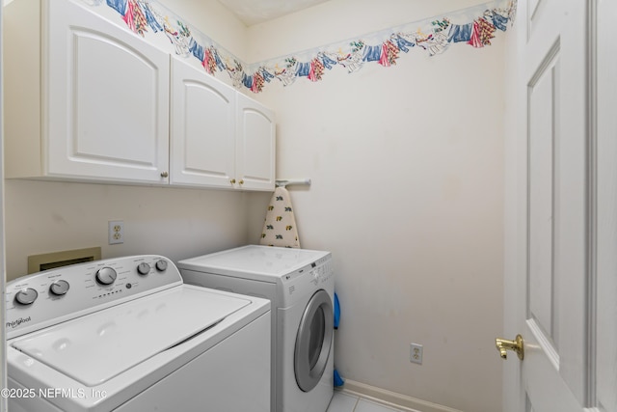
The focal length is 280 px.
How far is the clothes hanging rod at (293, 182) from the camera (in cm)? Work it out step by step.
Edges: (275, 183), (311, 182)
Real span: about 28.2 cm
Span in pixels = sqrt((311 - 275)^2 + (183 - 182)^2) = 36 px
Distance from the camera = focal length * real span / span in pixels = 280 * 28.2 / 36 = 219.3 cm
